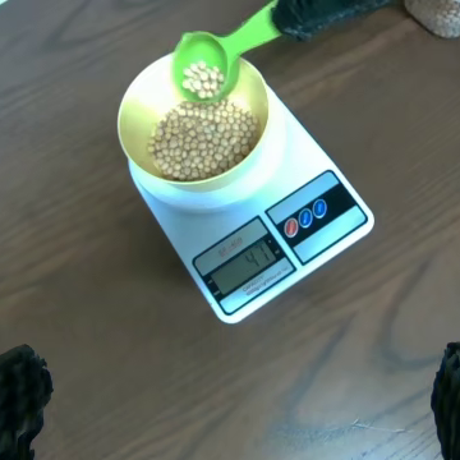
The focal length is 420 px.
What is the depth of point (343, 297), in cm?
33.8
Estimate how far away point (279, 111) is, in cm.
36.0
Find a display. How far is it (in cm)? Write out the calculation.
Position in the image: (257, 257)
Edges: (216, 285), (269, 249)
Span in the image = √((269 − 216)² + (285 − 249)²) = 64 px
Physical span ≈ 5.2 cm
Distance from the camera = focal length × physical span ÷ span in the image = 420 × 5.2 ÷ 64 = 34.1 cm
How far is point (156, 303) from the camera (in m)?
0.355
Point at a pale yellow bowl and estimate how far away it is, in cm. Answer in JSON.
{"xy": [152, 96], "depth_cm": 34.6}
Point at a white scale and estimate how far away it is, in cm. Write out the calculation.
Position in the image: (290, 216)
Edges: (175, 249), (322, 151)
Span in the image = √((322 − 175)² + (249 − 151)²) = 177 px
Physical span ≈ 15.1 cm
Distance from the camera = focal length × physical span ÷ span in the image = 420 × 15.1 ÷ 177 = 35.8 cm
